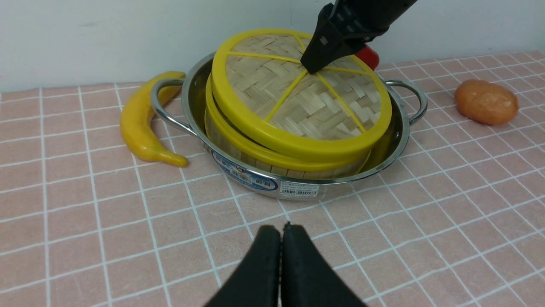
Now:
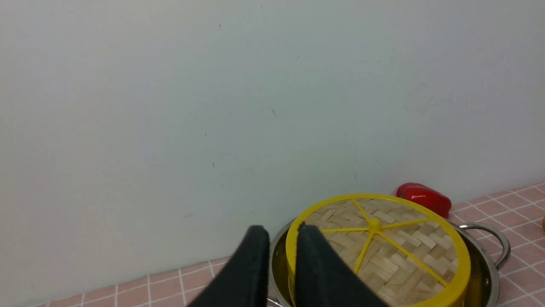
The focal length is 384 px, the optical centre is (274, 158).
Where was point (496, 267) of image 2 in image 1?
[409, 123]
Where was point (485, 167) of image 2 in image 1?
[420, 31]
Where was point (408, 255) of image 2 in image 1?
[337, 97]
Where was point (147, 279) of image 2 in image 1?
[40, 92]
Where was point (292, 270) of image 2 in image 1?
[211, 98]
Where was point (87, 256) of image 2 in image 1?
out of view
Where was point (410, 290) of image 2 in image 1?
[329, 131]
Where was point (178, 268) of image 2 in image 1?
[77, 86]
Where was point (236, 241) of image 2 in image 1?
[149, 65]
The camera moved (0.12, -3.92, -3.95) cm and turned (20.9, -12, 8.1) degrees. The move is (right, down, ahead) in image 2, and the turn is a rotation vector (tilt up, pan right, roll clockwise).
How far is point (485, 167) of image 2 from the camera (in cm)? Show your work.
Same point in image 1: (420, 31)
Lens distortion: small
Corrected for the turn = (420, 31) rotated by (-20.9, 12, -8.1) degrees = (498, 145)
Shift in y = 145 - 167 = -22 px
Pixels from centre = 145 - 158 = -13 px
Depth = (focal length * move down - pixels from centre * move ahead) / shift = (384 * (-3.92) - (-13) * (-3.95)) / (-22) = (-1505.28 - 51.35) / (-22) = -1556.63 / (-22) = 70.8 cm
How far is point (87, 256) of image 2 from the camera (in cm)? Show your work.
Same point in image 1: out of view, so can't triangulate
Estimated depth ~ 55.7 cm
